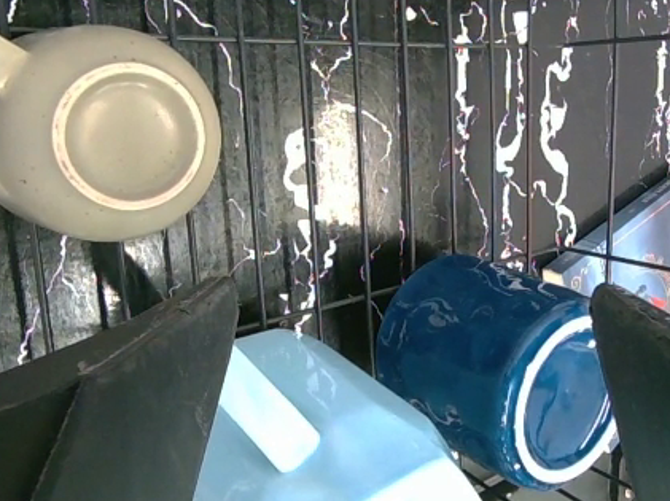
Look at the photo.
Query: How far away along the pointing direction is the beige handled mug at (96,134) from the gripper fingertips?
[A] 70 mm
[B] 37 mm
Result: [B]
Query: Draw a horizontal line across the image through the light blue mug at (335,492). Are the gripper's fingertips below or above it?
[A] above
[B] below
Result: [A]
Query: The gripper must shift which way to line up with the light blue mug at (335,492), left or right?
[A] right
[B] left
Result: [B]
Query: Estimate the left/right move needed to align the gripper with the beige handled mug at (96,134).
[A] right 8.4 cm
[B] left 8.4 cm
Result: [B]
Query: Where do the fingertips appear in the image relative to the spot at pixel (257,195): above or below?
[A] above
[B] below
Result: [B]
